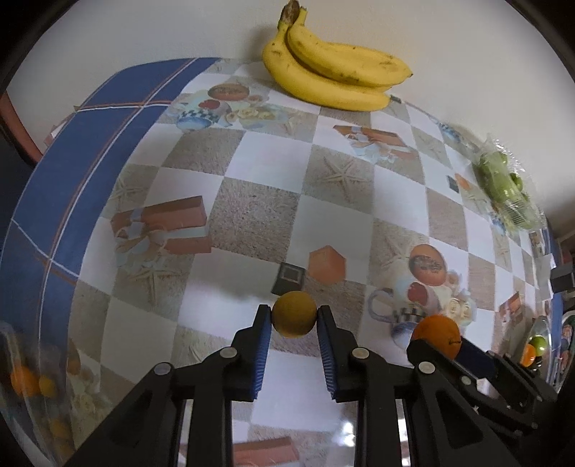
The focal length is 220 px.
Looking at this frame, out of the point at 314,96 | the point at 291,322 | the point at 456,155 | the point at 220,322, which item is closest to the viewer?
the point at 291,322

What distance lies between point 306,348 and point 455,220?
0.214 meters

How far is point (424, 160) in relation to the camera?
0.223 metres

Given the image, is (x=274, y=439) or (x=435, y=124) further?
(x=435, y=124)

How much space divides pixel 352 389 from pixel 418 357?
7.5cm

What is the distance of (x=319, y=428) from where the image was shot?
0.129 m

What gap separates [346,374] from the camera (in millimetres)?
72

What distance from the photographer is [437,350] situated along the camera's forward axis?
0.101 metres

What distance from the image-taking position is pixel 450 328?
4.47 inches

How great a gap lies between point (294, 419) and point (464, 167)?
38.5cm

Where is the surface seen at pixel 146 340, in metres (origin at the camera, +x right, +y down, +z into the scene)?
(-0.108, 0.065, 0.130)

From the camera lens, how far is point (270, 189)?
0.177m

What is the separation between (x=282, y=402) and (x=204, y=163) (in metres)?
0.205

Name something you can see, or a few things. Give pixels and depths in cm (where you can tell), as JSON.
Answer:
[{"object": "clear bowl", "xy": [21, 359]}, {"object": "patterned tablecloth", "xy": [251, 215], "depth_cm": 16.9}, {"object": "small round yellow-orange fruit", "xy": [294, 316], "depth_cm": 11.4}, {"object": "shiny dish", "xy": [542, 323]}, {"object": "clear plastic wrap", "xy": [503, 183]}]

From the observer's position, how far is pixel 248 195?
0.173m

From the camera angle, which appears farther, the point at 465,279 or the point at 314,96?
the point at 314,96

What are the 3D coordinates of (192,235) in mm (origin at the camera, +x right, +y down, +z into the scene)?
(-76, -14, 158)

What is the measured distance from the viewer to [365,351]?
8.0 cm
